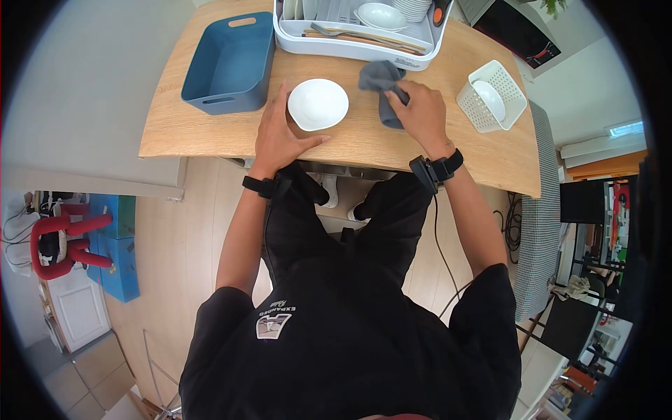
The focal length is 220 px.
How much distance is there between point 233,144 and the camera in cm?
41.2

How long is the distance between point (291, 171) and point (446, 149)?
0.431m

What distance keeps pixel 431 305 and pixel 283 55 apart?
4.560 feet

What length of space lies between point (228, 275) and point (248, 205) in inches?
5.26

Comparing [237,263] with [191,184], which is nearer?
[237,263]

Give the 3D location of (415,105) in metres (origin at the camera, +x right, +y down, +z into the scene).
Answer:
(0.145, -0.166, 0.292)

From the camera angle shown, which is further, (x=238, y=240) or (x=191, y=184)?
(x=191, y=184)

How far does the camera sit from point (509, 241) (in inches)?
45.18

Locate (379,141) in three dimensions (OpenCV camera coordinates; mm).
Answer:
(111, -136, 408)

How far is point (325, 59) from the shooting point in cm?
41.3

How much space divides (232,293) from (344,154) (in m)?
0.338

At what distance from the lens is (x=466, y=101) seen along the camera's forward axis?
379mm

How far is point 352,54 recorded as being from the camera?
38.0cm

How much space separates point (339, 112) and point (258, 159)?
0.172m

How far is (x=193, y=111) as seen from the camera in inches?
15.85

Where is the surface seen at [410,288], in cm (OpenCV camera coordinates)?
(49.9, 44.9, 111.0)

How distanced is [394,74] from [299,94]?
0.204 meters

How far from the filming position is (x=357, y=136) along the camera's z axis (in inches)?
16.07

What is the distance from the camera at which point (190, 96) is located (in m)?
0.325

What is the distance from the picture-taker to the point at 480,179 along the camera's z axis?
42.0cm
